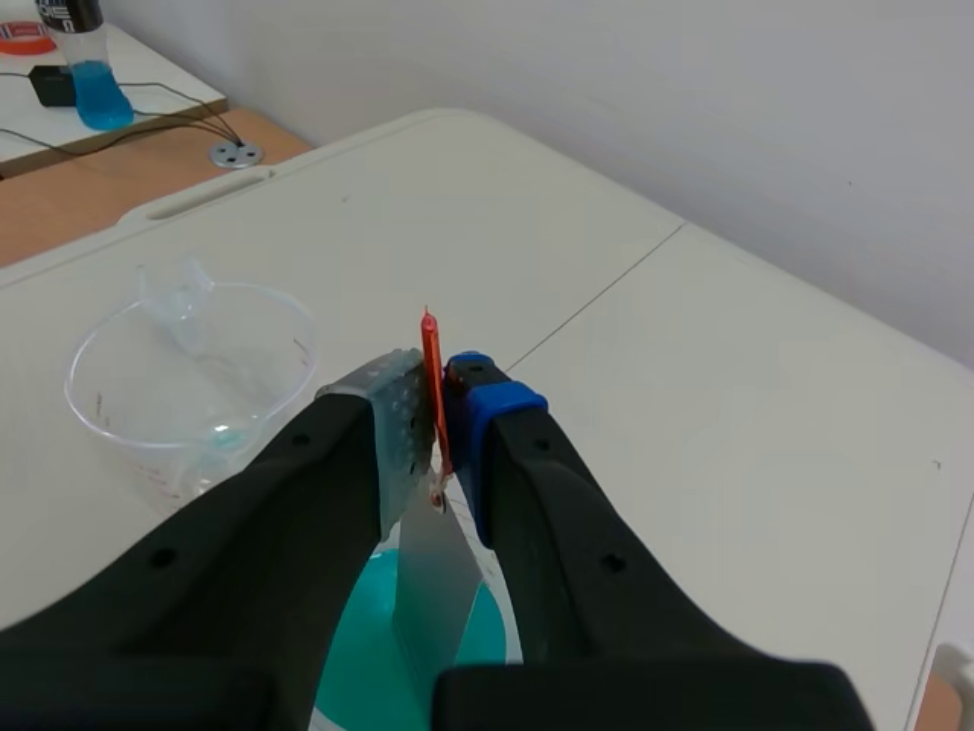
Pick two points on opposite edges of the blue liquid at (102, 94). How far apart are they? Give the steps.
Physical size: about 6.0 cm
Opposite edges: (77, 104), (118, 88)
Apparent size = sqrt((118 - 77)^2 + (104 - 88)^2) = 44 px
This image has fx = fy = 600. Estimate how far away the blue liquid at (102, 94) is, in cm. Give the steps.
Distance = focal length * physical size / apparent size = 600 * 6.0 / 44 = 81.8 cm
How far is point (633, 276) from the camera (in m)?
0.461
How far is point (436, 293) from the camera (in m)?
0.418
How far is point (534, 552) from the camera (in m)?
0.077
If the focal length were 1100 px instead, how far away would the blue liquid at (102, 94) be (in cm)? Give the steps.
Distance = focal length * physical size / apparent size = 1100 * 6.0 / 44 = 150.0 cm
